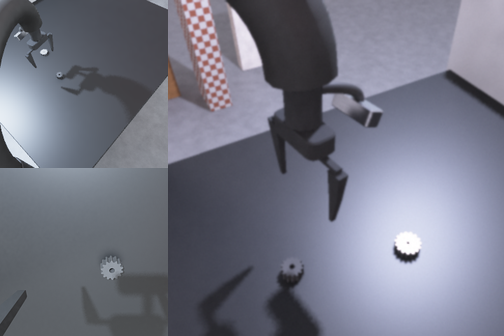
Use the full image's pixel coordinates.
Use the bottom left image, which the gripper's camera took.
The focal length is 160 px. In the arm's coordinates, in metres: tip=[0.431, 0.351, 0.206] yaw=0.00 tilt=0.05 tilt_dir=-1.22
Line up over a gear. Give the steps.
Gear: at (110, 264)
Where the gripper would land: (98, 236)
Error right in the image: about 0.018 m
Error up in the image: about -0.037 m
Image right, in the arm's axes = (cos(yaw), sin(yaw)) = (cos(0.00), sin(0.00)) = (1.000, 0.000)
Image up, in the arm's axes = (-sin(yaw), cos(yaw)) = (0.000, 1.000)
Move = error right * image right + error up * image up = 0.018 * (1.000, 0.000) + (-0.037) * (0.000, 1.000) = (0.018, -0.037) m
Target = tip + move = (0.431, 0.351) + (0.018, -0.037) = (0.449, 0.314) m
Distance to move = sqrt(0.018^2 + (-0.037)^2) = 0.041 m
Lined up before the move (within 0.02 m)? 0.041 >= 0.02, so no
